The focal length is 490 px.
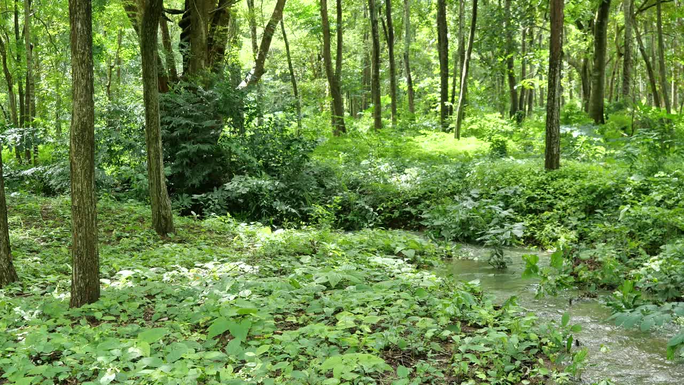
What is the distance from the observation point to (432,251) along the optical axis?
307 inches

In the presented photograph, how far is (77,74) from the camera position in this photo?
4492 millimetres

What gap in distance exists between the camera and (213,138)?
11.9m

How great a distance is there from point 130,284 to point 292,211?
17.7ft

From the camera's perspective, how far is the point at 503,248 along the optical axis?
28.1 feet

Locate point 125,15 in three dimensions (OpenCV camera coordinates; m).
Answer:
(-7.21, -5.88, 16.25)

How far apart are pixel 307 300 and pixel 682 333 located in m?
3.16

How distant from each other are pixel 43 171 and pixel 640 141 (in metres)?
15.7

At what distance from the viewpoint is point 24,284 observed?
541cm

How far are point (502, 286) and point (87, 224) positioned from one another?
500 cm

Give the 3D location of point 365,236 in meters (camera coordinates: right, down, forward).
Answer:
(0.40, 0.76, 8.51)

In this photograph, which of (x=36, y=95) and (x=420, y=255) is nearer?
(x=420, y=255)

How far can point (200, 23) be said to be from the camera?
12516mm

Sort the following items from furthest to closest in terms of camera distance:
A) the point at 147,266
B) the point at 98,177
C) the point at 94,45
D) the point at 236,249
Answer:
the point at 94,45 → the point at 98,177 → the point at 236,249 → the point at 147,266

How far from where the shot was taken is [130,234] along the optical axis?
8023 mm

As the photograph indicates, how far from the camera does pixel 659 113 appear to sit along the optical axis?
1585 cm

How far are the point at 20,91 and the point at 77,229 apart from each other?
19.4 meters

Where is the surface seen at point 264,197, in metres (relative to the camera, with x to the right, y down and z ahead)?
(-1.75, 0.10, 11.00)

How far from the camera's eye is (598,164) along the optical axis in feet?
37.2

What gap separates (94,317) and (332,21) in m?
23.5

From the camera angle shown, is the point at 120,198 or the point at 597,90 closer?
the point at 120,198

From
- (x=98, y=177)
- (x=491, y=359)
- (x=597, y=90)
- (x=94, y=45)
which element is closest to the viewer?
(x=491, y=359)

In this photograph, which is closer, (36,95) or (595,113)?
(595,113)
